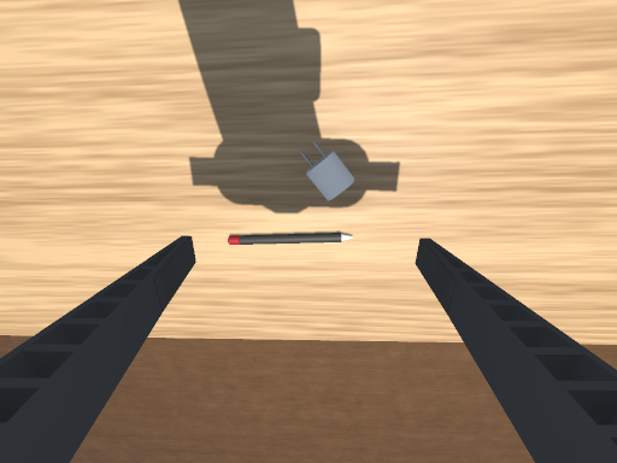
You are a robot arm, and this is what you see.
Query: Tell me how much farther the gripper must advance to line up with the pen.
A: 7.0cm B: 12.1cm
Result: B
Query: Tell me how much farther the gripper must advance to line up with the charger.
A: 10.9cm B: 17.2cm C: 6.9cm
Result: A
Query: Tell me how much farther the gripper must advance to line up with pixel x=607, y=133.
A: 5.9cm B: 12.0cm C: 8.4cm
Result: B
